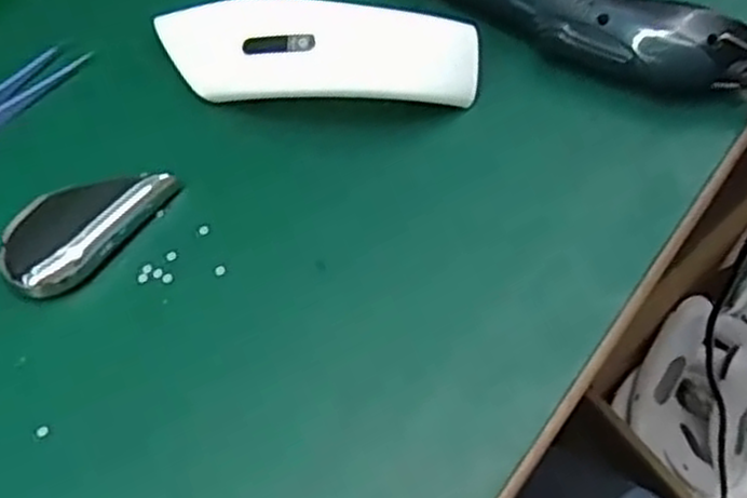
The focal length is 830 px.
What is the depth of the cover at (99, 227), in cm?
38.7
